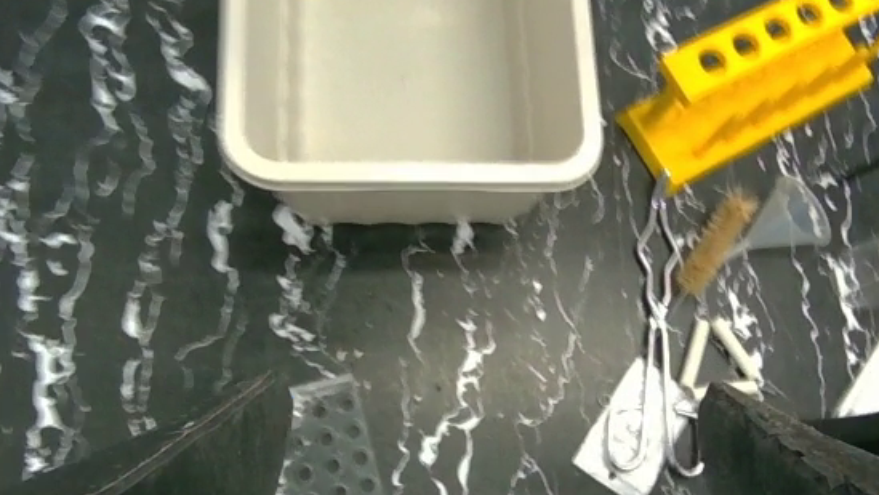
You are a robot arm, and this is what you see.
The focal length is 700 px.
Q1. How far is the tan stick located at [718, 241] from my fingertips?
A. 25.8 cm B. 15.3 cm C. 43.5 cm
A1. C.

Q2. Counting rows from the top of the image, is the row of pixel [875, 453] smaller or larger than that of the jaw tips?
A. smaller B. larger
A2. B.

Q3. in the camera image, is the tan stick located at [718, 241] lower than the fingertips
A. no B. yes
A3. A.

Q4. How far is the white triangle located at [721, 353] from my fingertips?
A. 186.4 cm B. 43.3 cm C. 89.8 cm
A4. B.

